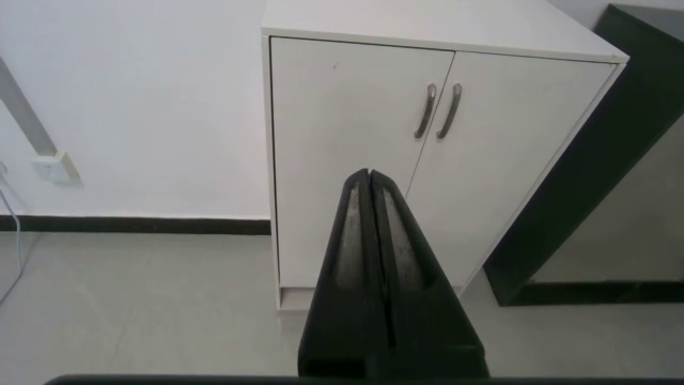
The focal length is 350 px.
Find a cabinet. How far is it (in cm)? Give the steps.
Location: (429, 150)
Endpoints: (268, 155), (566, 142)
Size in pixels = √((566 - 268)² + (155 - 142)²) = 298 px
Real size ≈ 57.0 cm
Depth = focal length × real size / size in pixels = 350 × 57.0 / 298 = 66.9 cm
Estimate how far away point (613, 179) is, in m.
0.782
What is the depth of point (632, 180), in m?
0.783
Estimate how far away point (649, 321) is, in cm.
123.6
